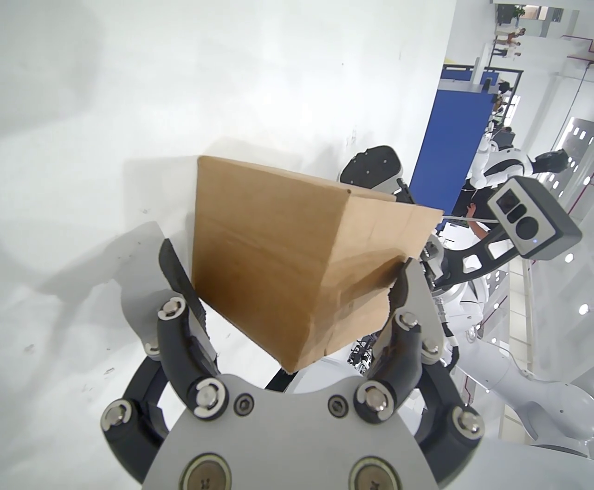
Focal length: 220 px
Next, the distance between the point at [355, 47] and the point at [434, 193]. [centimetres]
104.2
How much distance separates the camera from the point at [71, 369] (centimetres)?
9.4
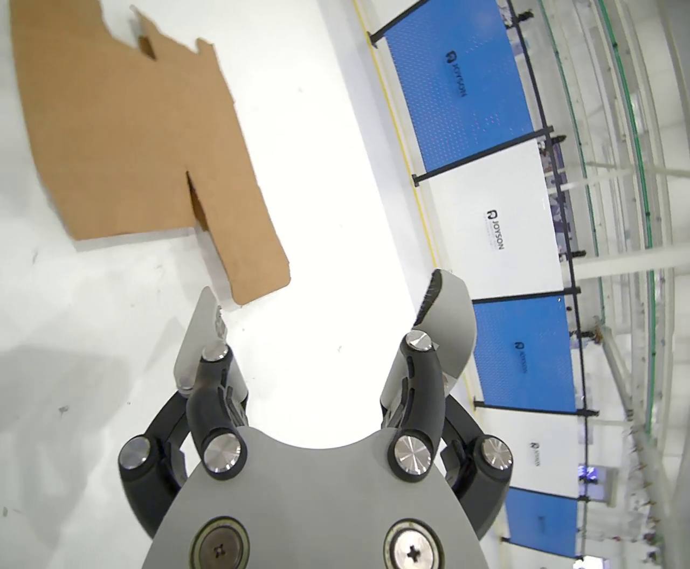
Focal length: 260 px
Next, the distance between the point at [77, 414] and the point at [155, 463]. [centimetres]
10.4
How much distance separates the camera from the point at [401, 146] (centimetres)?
234.7
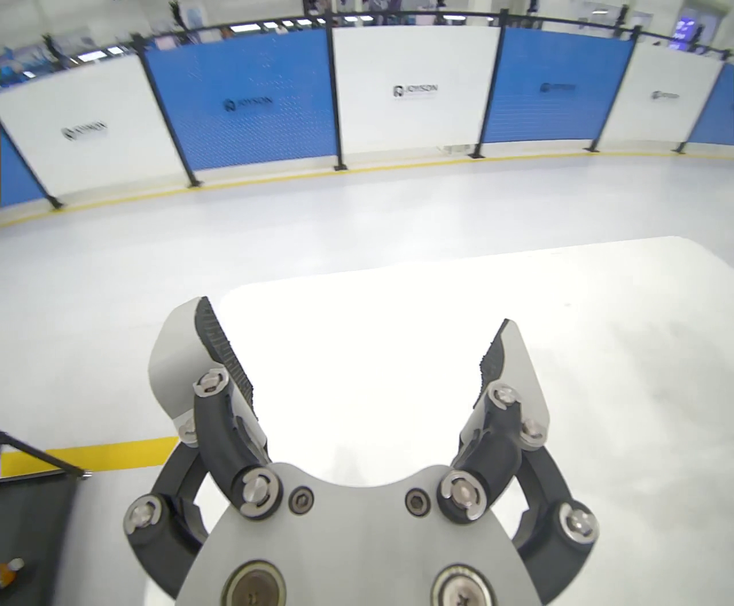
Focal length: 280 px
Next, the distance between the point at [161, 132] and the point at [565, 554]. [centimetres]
309.1
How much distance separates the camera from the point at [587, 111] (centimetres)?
251.8
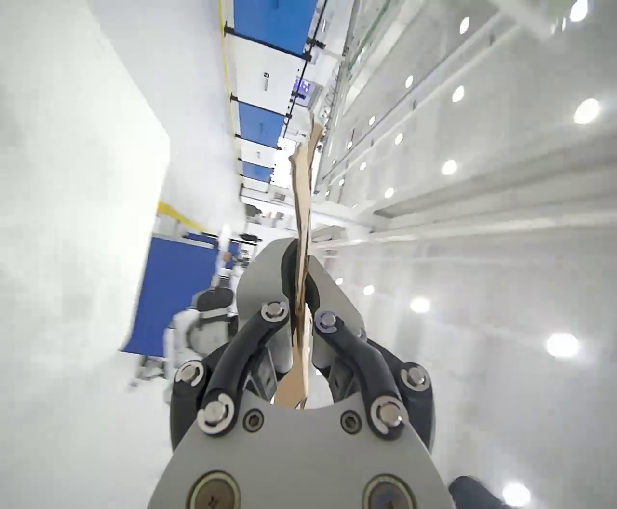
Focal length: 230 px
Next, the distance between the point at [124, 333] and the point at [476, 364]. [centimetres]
499.4
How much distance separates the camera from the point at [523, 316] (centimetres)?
325.2
